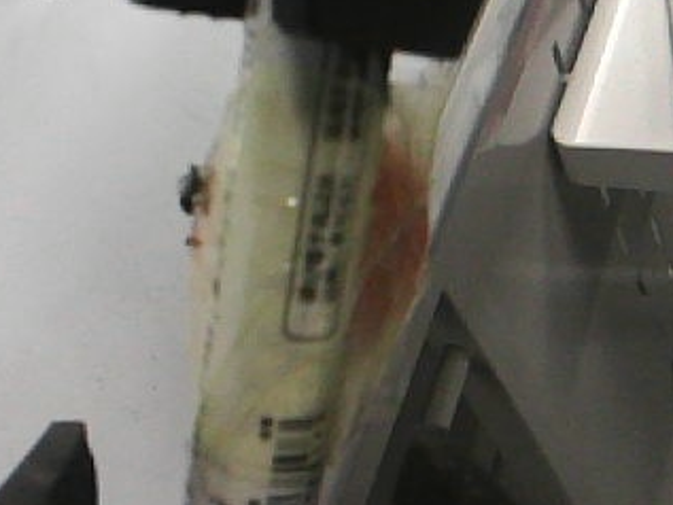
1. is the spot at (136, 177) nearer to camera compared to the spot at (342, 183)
no
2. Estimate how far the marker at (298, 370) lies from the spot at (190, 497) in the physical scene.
about 2.1 cm
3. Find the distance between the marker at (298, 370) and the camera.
about 11.0 cm
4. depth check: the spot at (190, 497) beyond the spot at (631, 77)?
no
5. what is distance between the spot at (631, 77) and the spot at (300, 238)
about 40.1 cm
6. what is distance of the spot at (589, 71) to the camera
about 47.2 cm
